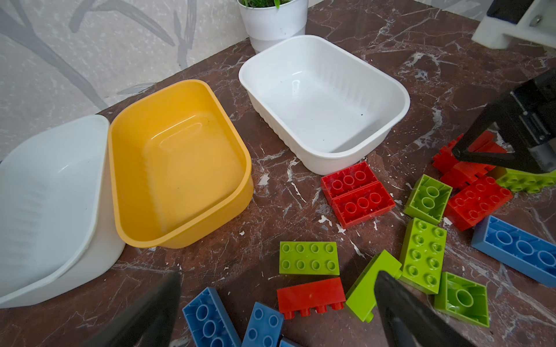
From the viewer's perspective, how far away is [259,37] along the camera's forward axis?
35.7 cm

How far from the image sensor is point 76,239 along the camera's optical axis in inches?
11.14

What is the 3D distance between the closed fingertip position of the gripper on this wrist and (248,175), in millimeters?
140

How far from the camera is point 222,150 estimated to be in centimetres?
32.5

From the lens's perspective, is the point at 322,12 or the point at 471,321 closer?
the point at 471,321

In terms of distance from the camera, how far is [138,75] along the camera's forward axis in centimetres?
45.7

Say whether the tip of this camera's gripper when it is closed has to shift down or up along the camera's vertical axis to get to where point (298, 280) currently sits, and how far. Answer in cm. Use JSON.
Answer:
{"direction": "down", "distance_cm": 6.5}

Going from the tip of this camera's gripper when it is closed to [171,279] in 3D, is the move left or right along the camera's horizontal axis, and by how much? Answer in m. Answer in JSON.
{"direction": "left", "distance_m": 0.047}

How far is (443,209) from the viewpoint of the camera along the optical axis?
0.710 ft

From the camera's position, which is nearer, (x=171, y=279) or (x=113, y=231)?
(x=171, y=279)

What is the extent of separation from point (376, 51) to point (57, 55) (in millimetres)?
627

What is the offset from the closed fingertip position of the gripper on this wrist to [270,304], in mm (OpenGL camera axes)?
(-7, -85, -121)

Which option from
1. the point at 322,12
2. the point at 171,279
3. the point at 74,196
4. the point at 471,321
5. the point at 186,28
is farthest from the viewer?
the point at 322,12

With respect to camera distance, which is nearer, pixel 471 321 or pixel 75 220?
pixel 471 321

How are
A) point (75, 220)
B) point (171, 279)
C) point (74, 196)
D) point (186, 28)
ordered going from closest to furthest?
point (171, 279), point (75, 220), point (74, 196), point (186, 28)

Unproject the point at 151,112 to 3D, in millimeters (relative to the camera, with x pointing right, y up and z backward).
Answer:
(-215, 97, -335)

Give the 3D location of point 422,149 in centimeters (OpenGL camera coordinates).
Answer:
(21.0, 3.2, -28.3)

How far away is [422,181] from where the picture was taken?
244mm

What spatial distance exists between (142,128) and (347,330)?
1.319 feet

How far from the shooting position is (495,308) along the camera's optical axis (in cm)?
18.8

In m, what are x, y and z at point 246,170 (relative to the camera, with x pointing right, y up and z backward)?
(-0.035, 0.002, -0.225)

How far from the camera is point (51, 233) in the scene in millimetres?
293

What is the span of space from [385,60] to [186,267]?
1.588 ft

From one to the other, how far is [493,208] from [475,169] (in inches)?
1.67

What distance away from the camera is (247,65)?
1.092 feet

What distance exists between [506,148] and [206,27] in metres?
0.600

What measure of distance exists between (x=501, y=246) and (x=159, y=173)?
1.459ft
